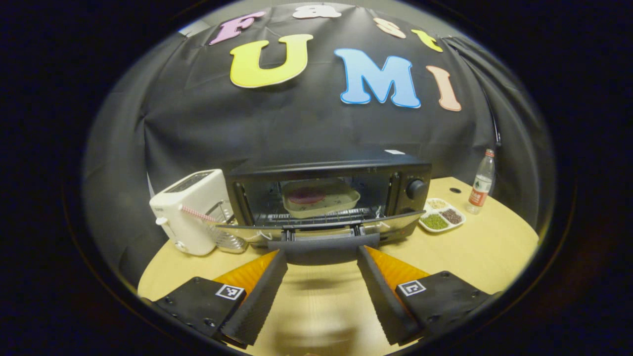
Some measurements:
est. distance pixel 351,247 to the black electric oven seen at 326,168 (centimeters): 12.7
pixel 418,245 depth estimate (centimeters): 28.0
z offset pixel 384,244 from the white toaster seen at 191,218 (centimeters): 6.2
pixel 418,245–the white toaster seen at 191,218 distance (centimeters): 50.6
